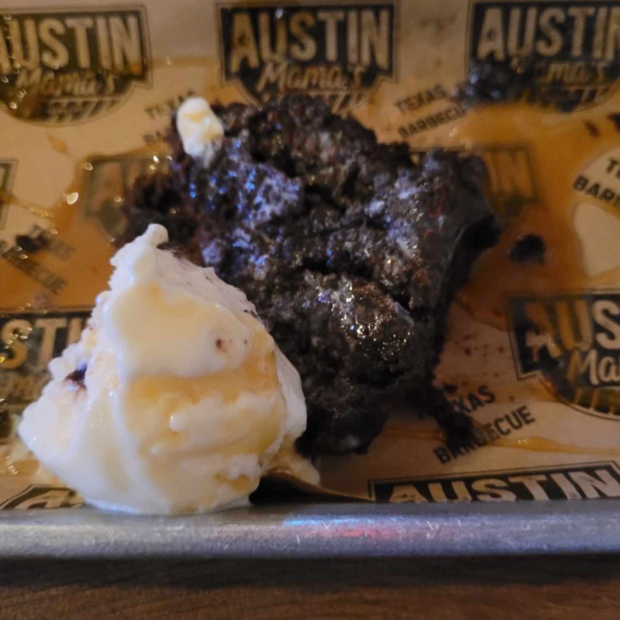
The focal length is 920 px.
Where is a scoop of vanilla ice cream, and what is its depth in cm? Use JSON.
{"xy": [167, 393], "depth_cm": 18.0}
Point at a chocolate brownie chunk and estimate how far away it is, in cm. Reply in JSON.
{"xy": [331, 252], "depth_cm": 21.0}
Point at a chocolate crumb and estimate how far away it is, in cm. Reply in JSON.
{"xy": [495, 82], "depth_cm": 25.7}
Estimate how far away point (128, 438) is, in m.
0.179
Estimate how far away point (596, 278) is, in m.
0.237
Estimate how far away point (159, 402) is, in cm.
17.9
